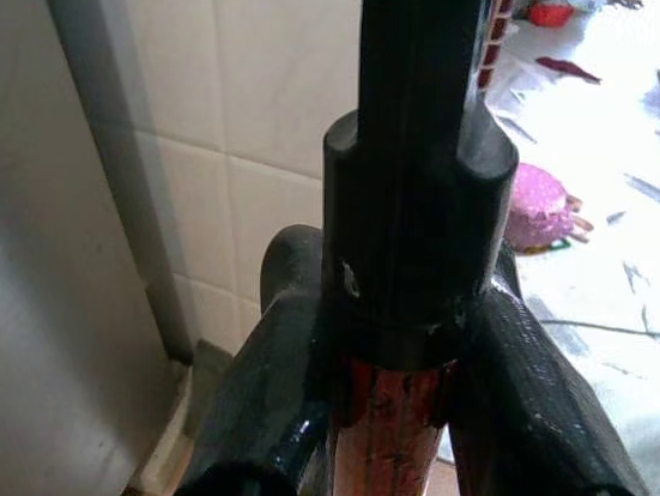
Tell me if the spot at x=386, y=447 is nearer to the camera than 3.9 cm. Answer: No
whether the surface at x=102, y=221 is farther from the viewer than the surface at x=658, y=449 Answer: No
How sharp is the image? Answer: Somewhat soft and grainy
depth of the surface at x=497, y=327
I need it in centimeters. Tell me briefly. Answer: Depth: 6.9 cm.
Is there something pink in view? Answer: Yes, there is a pink object on the right.
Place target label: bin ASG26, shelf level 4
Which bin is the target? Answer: Bin ASG26
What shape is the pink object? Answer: It looks rounded.
